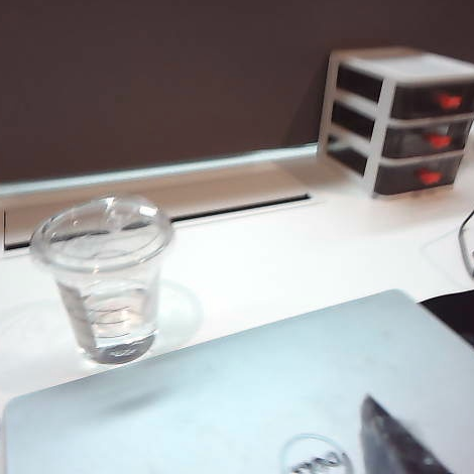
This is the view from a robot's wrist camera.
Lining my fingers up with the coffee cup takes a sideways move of 0.066 m to the left.
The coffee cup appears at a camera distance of 0.288 m.
